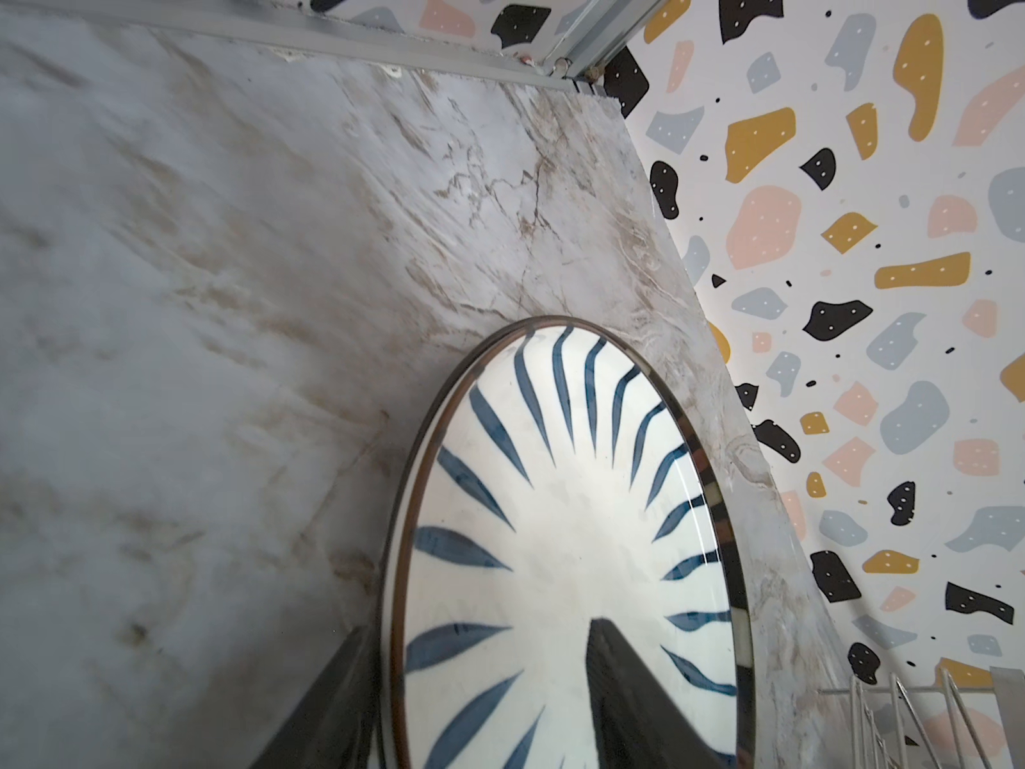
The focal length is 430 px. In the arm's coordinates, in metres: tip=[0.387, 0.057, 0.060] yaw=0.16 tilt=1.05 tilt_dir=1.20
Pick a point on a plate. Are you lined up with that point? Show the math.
Plate: at (564, 516)
Spot straight below the gripper: (420, 635)
Gap right in the image ≈ 0.069 m
Gap up in the image ≈ 0.034 m
Image right, in the arm's axes = (cos(yaw), sin(yaw)) = (cos(0.16), sin(0.16)) = (0.987, 0.159)
Image up, in the arm's axes = (-sin(yaw), cos(yaw)) = (-0.159, 0.987)
Move = gap right × image right + gap up × image up = 0.069 × (0.987, 0.159) + 0.034 × (-0.159, 0.987) = (0.063, 0.045) m
Goal = tip + move = (0.387, 0.057) + (0.063, 0.045) = (0.450, 0.102) m
Distance to move = √(0.063² + 0.045²) = 0.077 m
Lined up (within 0.02 m)? 0.077 ≥ 0.02, so no
